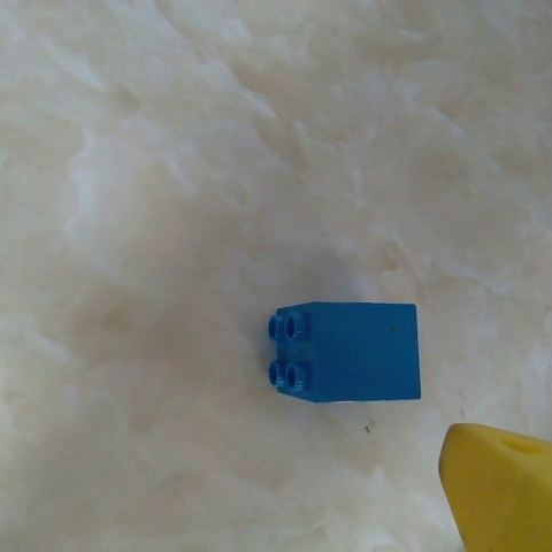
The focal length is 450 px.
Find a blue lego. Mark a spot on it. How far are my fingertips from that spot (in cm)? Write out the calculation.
Where the fingertips would meet: pixel (215, 444), depth ≈ 9.4 cm
Blue lego: pixel (340, 351), depth ≈ 14.3 cm
Forward = object depth - fingertip depth = 14.3 - 9.4 = 4.9 cm
Right of the fingertips ≈ 4.0 cm
Down from the fingertips ≈ -1.2 cm
Total distance = sqrt(forward^2 + right^2 + down^2) = sqrt(4.9^2 + 4.0^2 + (-1.2)^2) = 6.4 cm
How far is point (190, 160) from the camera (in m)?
0.174
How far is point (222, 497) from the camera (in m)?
0.160
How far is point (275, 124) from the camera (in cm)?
18.4
